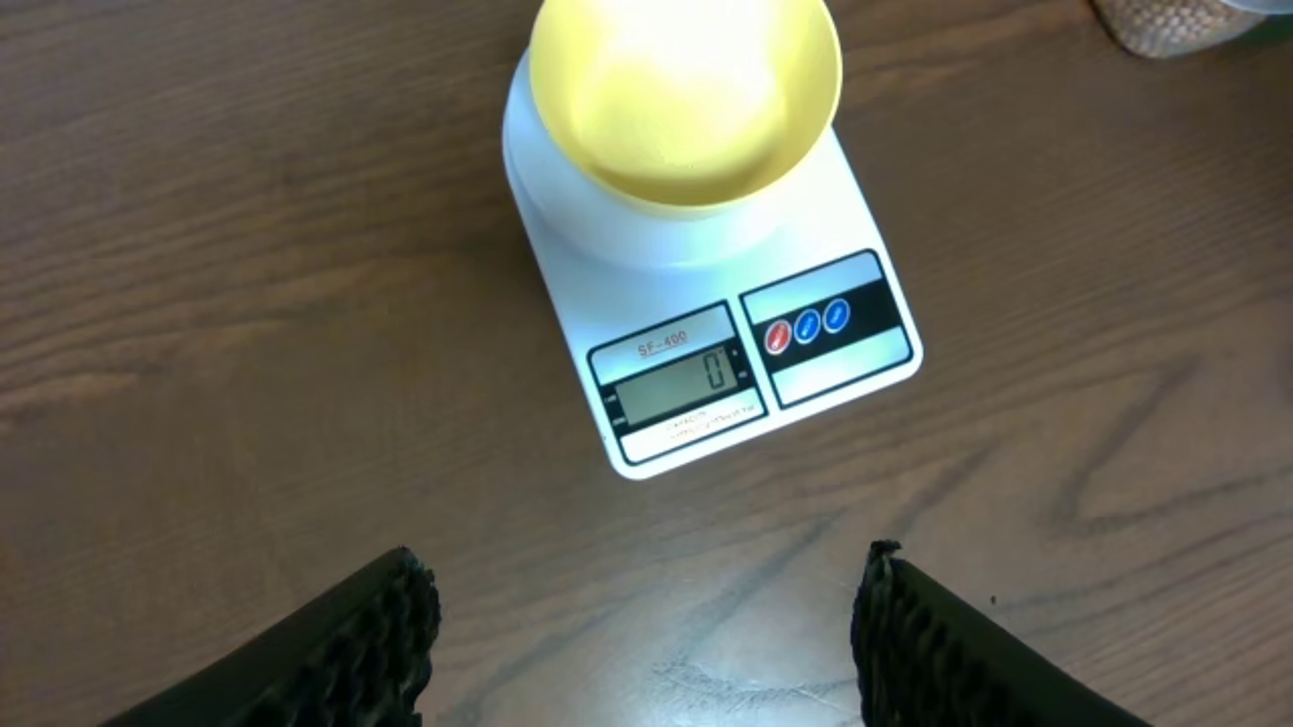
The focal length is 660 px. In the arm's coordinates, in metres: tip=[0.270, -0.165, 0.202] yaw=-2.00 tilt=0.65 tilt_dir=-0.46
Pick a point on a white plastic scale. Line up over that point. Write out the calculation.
White plastic scale: pixel (734, 314)
Spot straight below the gripper: (637, 526)
Offset right in the image ≈ 0.043 m
Offset up in the image ≈ 0.094 m
Image right, in the arm's axes = (cos(yaw), sin(yaw)) = (cos(-2.00), sin(-2.00)) = (-0.416, -0.909)
Image up, in the arm's axes = (-sin(yaw), cos(yaw)) = (0.909, -0.416)
Move = offset right × image right + offset up × image up = 0.043 × (-0.416, -0.909) + 0.094 × (0.909, -0.416) = (0.068, -0.078) m
Goal = tip + move = (0.270, -0.165) + (0.068, -0.078) = (0.338, -0.243) m
Length of the move = √(0.068² + (-0.078)²) = 0.103 m
Lined up before the move (within 0.02 m)? 0.103 ≥ 0.02, so no
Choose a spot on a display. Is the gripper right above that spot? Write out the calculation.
Display: pixel (698, 376)
Spot straight below the gripper: (637, 526)
Offset right in the image ≈ 0.026 m
Offset up in the image ≈ 0.066 m
Image right, in the arm's axes = (cos(yaw), sin(yaw)) = (cos(-2.00), sin(-2.00)) = (-0.416, -0.909)
Image up, in the arm's axes = (-sin(yaw), cos(yaw)) = (0.909, -0.416)
Move = offset right × image right + offset up × image up = 0.026 × (-0.416, -0.909) + 0.066 × (0.909, -0.416) = (0.049, -0.051) m
Goal = tip + move = (0.270, -0.165) + (0.049, -0.051) = (0.319, -0.216) m
Length of the move = √(0.049² + (-0.051)²) = 0.071 m
Lined up (within 0.02 m)? 0.071 ≥ 0.02, so no
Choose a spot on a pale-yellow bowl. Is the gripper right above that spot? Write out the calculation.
Pale-yellow bowl: pixel (683, 87)
Spot straight below the gripper: (637, 526)
Offset right in the image ≈ 0.018 m
Offset up in the image ≈ 0.189 m
Image right, in the arm's axes = (cos(yaw), sin(yaw)) = (cos(-2.00), sin(-2.00)) = (-0.416, -0.909)
Image up, in the arm's axes = (-sin(yaw), cos(yaw)) = (0.909, -0.416)
Move = offset right × image right + offset up × image up = 0.018 × (-0.416, -0.909) + 0.189 × (0.909, -0.416) = (0.164, -0.095) m
Goal = tip + move = (0.270, -0.165) + (0.164, -0.095) = (0.434, -0.260) m
Length of the move = √(0.164² + (-0.095)²) = 0.190 m
Lined up (within 0.02 m)? 0.190 ≥ 0.02, so no
